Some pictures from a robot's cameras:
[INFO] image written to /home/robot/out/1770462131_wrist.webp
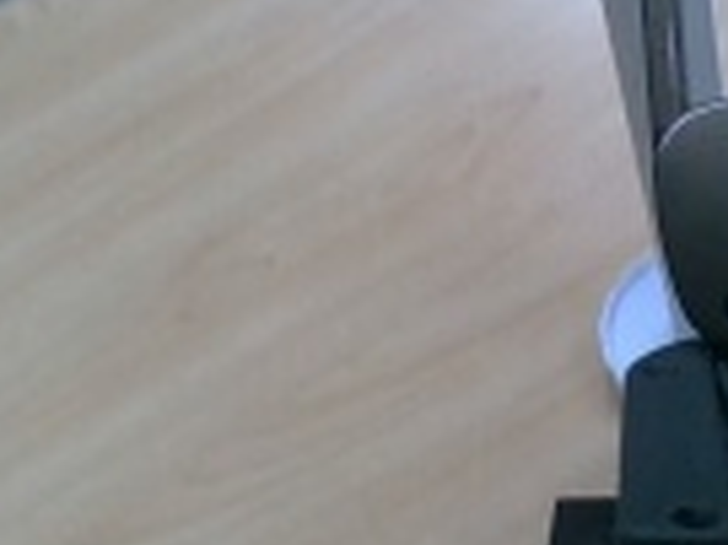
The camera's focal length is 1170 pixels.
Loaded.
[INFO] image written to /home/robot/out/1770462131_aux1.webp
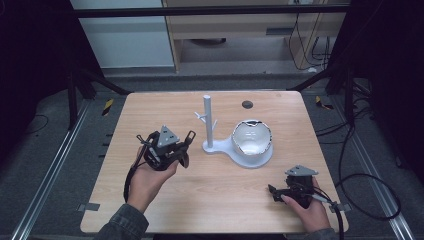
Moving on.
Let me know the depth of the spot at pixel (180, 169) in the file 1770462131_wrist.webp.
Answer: 40.1 centimeters
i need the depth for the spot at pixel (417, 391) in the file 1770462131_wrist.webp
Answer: 31.9 centimeters
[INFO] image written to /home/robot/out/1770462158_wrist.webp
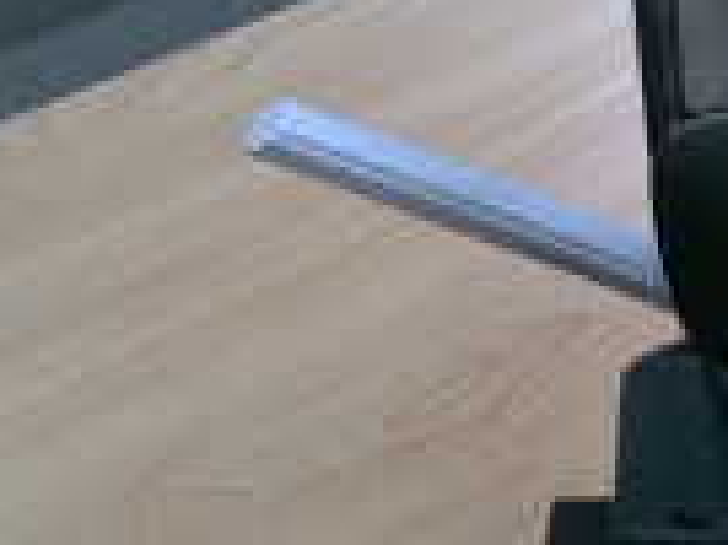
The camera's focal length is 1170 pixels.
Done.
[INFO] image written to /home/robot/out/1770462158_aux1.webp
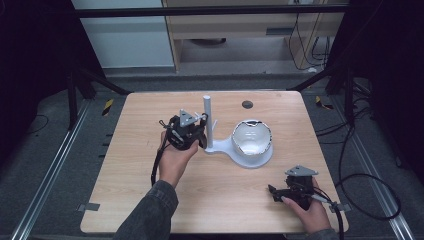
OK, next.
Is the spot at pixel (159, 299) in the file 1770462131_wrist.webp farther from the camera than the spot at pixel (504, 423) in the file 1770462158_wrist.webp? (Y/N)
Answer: Y
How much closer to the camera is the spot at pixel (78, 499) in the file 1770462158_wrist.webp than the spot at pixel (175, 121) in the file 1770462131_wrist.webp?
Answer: 10.3 centimeters
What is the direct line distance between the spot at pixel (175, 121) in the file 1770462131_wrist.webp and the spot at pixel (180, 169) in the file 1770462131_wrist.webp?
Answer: 2.4 centimeters
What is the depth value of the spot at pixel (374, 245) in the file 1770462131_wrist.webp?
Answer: 35.6 centimeters
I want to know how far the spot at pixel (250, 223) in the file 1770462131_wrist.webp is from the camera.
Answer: 37.6 centimeters
